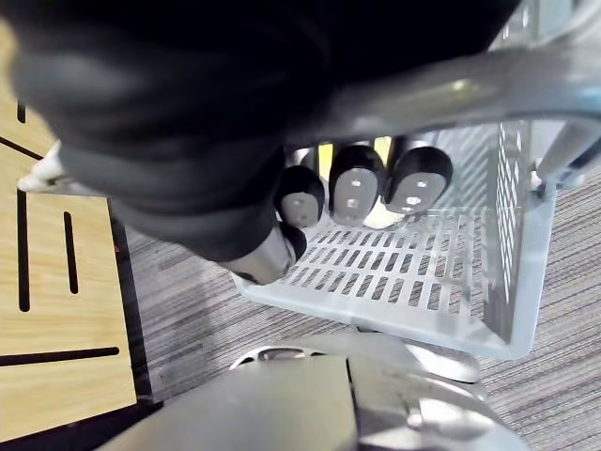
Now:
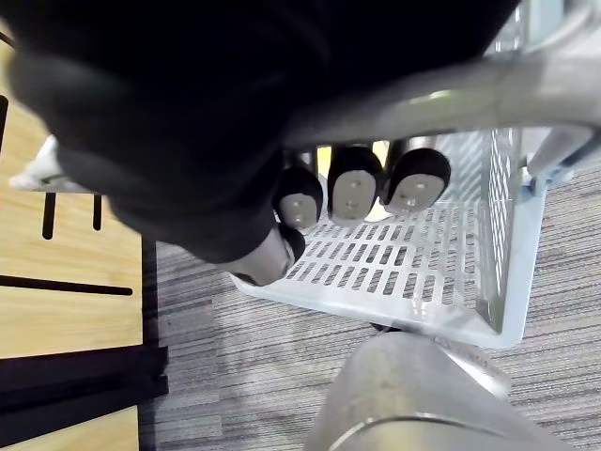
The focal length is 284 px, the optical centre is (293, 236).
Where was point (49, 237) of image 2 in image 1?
[26, 309]
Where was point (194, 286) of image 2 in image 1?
[182, 332]
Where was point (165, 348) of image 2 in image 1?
[161, 403]
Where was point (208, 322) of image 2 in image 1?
[201, 367]
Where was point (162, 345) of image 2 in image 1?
[157, 400]
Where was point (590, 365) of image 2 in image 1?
[566, 337]
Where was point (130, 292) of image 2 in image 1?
[116, 351]
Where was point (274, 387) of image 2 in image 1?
hidden
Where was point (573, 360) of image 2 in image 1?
[549, 335]
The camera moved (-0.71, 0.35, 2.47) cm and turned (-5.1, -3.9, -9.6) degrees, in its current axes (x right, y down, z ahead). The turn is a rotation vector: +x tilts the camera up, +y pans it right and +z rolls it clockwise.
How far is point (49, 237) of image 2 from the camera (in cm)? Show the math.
Same point in image 1: (26, 309)
Lens distortion: small
Without the rotation = (26, 309) rotated by (5.1, 3.9, 9.6) degrees = (57, 239)
Shift in x = 57 - 49 = 8 px, too small to triangulate
Depth by eye ≈ 52.6 cm
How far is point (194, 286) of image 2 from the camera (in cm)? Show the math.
Same point in image 1: (182, 332)
Lens distortion: small
Without the rotation = (182, 332) rotated by (5.1, 3.9, 9.6) degrees = (194, 286)
Shift in x = 194 - 194 = 0 px, too small to triangulate
Depth by eye ≈ 73.4 cm
